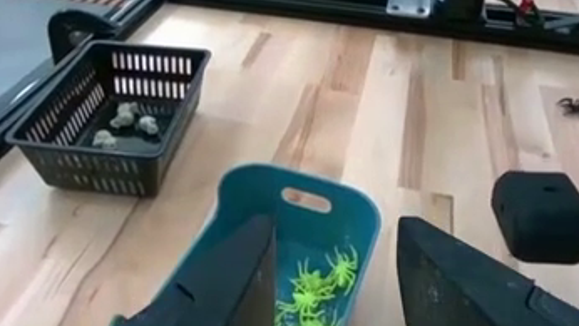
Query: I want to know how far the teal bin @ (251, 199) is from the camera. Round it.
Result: Maybe 0.35 m.
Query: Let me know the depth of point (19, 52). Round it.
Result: Roughly 2.27 m.
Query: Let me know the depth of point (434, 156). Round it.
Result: Somewhere near 0.46 m.
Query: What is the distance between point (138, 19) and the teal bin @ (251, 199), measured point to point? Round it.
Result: The distance is about 0.37 m.
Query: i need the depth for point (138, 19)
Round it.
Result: Point (138, 19) sits about 0.63 m away.
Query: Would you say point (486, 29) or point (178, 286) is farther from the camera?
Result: Point (486, 29) is further away.
